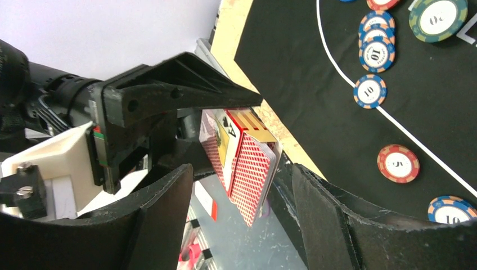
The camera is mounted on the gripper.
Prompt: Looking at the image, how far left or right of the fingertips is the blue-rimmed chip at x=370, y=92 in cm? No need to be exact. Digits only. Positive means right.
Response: 15

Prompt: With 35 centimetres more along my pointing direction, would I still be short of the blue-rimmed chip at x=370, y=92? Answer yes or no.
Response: no

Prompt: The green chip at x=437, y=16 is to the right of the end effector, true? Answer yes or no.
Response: yes

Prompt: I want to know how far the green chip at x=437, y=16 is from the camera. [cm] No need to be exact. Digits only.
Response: 21

